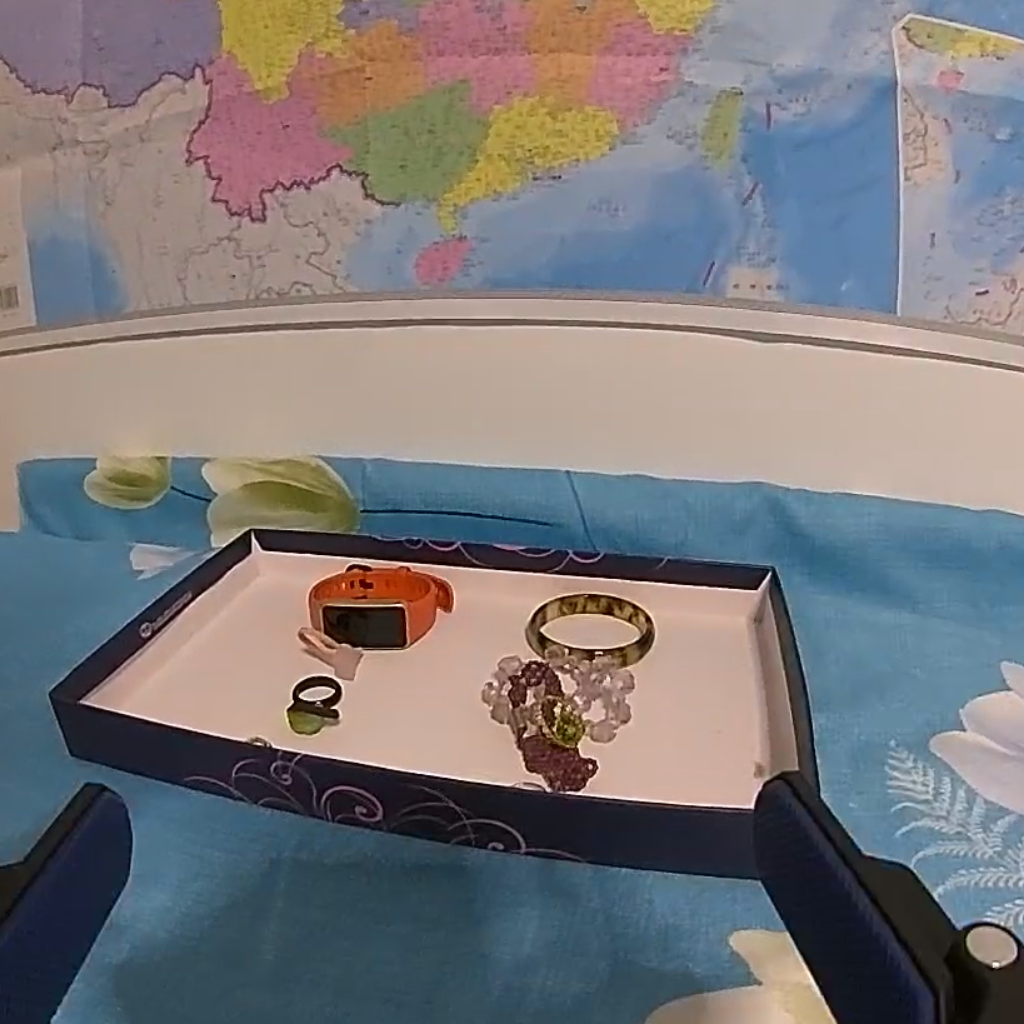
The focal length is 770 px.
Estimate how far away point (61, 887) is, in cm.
8.2
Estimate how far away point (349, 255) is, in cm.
45.8
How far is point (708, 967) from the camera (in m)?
0.196
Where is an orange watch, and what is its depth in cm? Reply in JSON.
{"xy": [380, 609], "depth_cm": 36.0}
